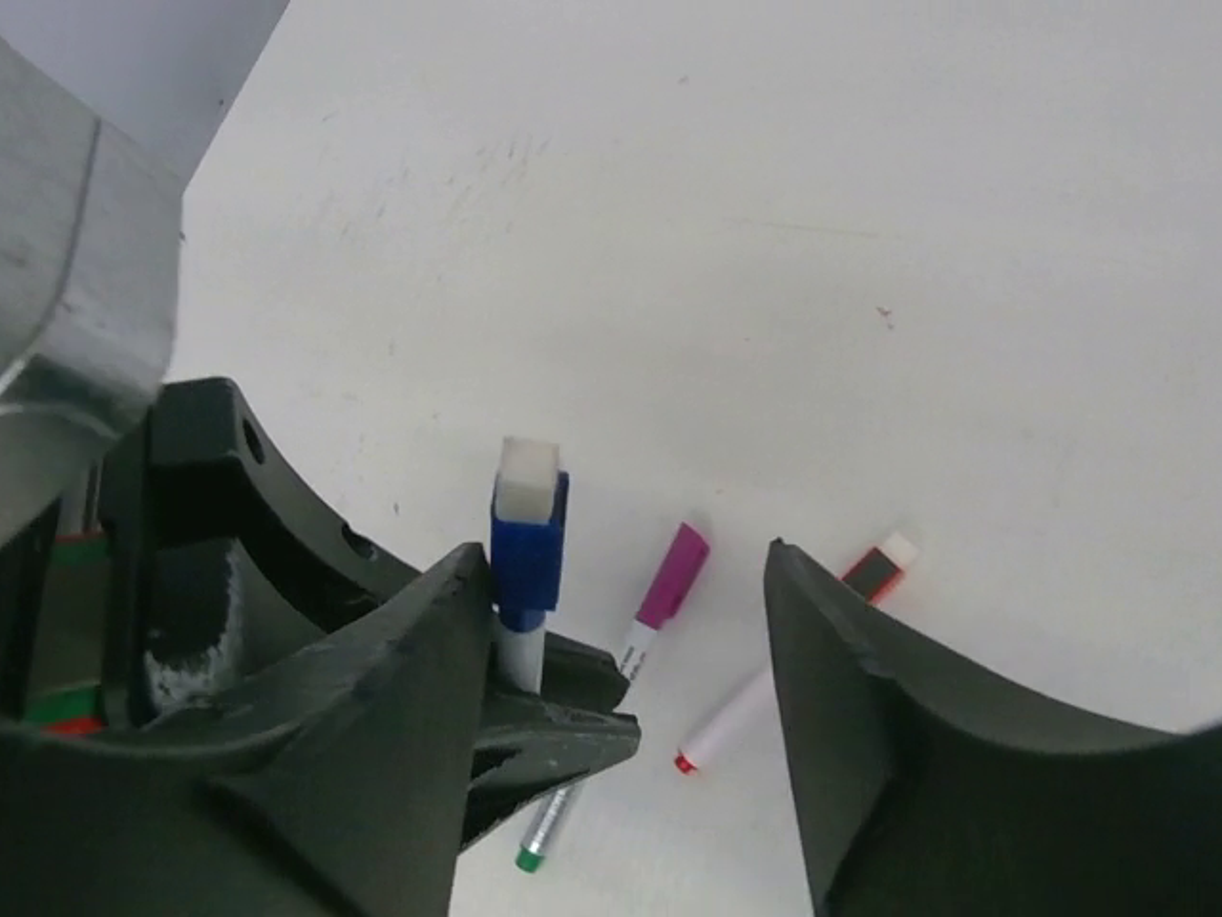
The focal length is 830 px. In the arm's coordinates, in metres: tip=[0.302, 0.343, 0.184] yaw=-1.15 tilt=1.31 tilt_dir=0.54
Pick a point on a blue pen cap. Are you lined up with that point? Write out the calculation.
Blue pen cap: at (526, 543)
Where the gripper would land if lowered vertically: (820, 688)
Gap right in the image ≈ -0.011 m
Gap up in the image ≈ 0.000 m
Image right, in the arm's axes = (cos(yaw), sin(yaw)) = (cos(-1.15), sin(-1.15)) = (0.408, -0.913)
Image up, in the arm's axes = (-sin(yaw), cos(yaw)) = (0.913, 0.408)
Move = gap right × image right + gap up × image up = -0.011 × (0.408, -0.913) + 0.000 × (0.913, 0.408) = (-0.004, 0.010) m
New position = tip + move = (0.302, 0.343) + (-0.004, 0.010) = (0.298, 0.353) m
Length of the move = √((-0.004)² + 0.010²) = 0.011 m
Lined up (within 0.02 m)? 0.011 < 0.02, so yes
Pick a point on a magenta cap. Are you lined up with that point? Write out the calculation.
Magenta cap: at (688, 549)
Where the gripper would land if lowered vertically: (820, 688)
Gap right in the image ≈ -0.045 m
Gap up in the image ≈ 0.054 m
Image right, in the arm's axes = (cos(yaw), sin(yaw)) = (cos(-1.15), sin(-1.15)) = (0.408, -0.913)
Image up, in the arm's axes = (-sin(yaw), cos(yaw)) = (0.913, 0.408)
Move = gap right × image right + gap up × image up = -0.045 × (0.408, -0.913) + 0.054 × (0.913, 0.408) = (0.031, 0.063) m
New position = tip + move = (0.302, 0.343) + (0.031, 0.063) = (0.333, 0.406) m
Length of the move = √(0.031² + 0.063²) = 0.070 m
Lined up (within 0.02 m)? 0.070 ≥ 0.02, so no
